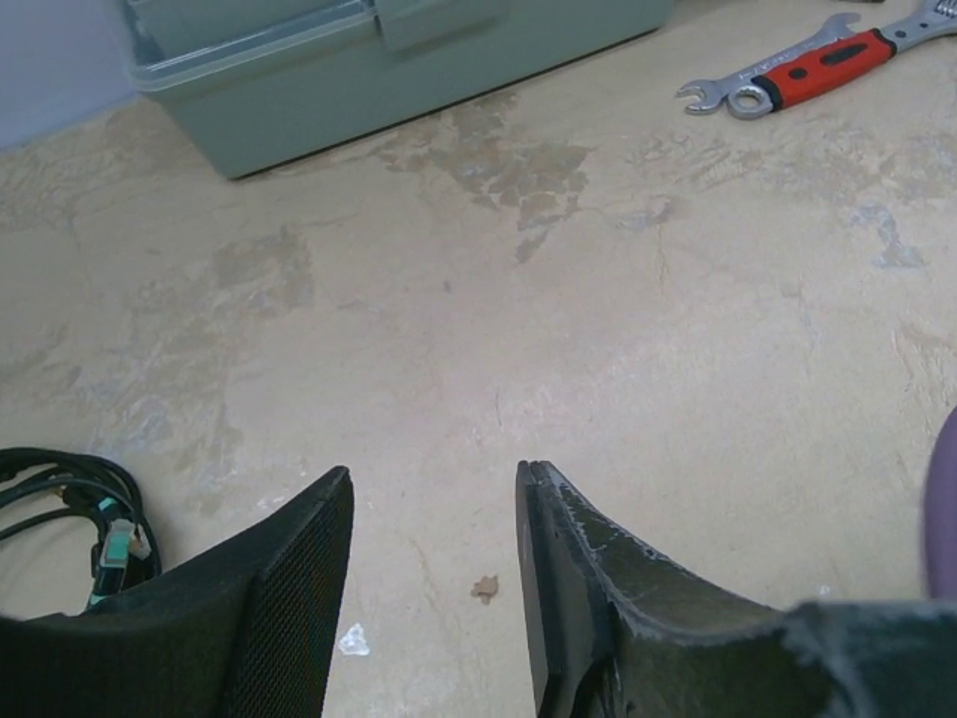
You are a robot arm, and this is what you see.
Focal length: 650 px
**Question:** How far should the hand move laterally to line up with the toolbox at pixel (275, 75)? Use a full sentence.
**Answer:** The off-center distance of the toolbox at pixel (275, 75) from the gripper centerline is 131 mm left.

